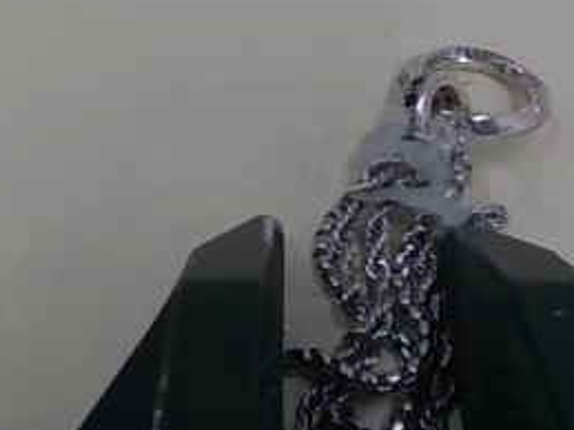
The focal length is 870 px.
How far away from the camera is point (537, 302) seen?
0.252 ft

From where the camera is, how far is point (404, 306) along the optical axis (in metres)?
0.099

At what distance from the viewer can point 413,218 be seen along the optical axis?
10.5 centimetres

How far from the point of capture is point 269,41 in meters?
0.126

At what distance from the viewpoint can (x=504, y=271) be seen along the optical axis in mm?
83

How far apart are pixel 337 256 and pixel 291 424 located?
20mm

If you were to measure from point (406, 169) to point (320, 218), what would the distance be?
0.041 feet

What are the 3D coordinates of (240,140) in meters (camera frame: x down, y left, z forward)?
(-0.010, 0.006, 0.116)

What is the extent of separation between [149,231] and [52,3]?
1.72 inches

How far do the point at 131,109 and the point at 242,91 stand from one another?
15mm

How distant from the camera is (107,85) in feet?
0.398

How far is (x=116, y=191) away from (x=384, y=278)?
0.119ft

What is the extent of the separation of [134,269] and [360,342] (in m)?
0.029

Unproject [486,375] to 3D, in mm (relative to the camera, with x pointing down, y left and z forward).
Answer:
(15, -19, 82)

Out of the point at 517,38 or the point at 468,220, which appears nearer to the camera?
the point at 468,220

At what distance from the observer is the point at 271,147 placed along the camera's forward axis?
0.116m

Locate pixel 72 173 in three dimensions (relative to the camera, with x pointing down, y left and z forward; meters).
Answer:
(-0.005, 0.028, 0.113)

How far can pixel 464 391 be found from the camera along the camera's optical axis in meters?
0.090

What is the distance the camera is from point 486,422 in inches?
3.22
